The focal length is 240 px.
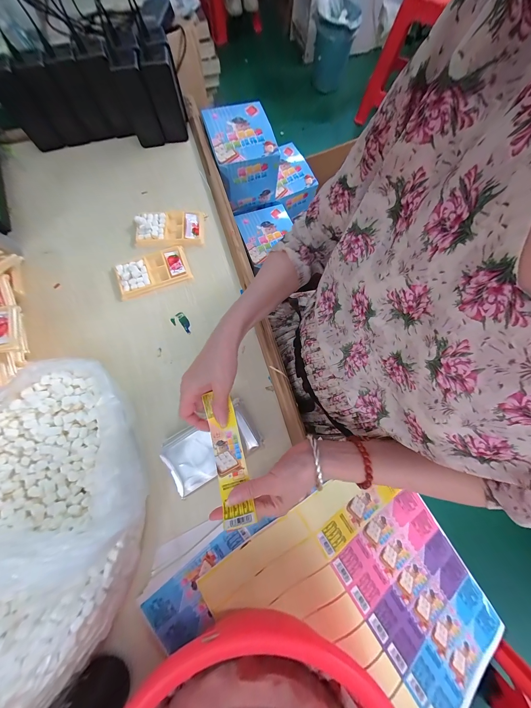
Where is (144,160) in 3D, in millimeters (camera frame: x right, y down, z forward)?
(-278, -443, 556)

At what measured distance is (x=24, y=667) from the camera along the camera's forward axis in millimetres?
249

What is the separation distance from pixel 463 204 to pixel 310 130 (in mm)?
1730

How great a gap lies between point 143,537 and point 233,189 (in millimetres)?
715

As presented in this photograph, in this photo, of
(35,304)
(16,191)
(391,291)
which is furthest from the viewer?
(16,191)

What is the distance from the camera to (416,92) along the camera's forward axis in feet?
0.56

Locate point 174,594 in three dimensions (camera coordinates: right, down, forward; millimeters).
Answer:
(-129, 338, 341)

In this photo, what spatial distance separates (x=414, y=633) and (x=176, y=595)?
33.9 cm

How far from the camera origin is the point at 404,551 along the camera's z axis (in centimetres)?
36.9

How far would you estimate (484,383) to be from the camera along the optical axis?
0.16m

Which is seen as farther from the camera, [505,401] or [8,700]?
[8,700]

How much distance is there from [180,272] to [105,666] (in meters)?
0.58

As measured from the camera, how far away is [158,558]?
35.5 cm

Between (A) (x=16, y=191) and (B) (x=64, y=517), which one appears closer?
(B) (x=64, y=517)

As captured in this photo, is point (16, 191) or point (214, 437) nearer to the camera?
point (214, 437)

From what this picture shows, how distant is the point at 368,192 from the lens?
0.685 ft

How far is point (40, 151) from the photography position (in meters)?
0.54

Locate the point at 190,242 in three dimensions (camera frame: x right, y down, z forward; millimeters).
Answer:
(-151, -225, 489)

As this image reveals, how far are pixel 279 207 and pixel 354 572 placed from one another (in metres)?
0.81

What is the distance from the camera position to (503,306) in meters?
0.14

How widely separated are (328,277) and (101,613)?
48.7cm

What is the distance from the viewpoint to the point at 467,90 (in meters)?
0.14

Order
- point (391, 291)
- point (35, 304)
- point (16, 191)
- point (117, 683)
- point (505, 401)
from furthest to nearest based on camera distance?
point (16, 191) > point (35, 304) > point (117, 683) > point (391, 291) > point (505, 401)
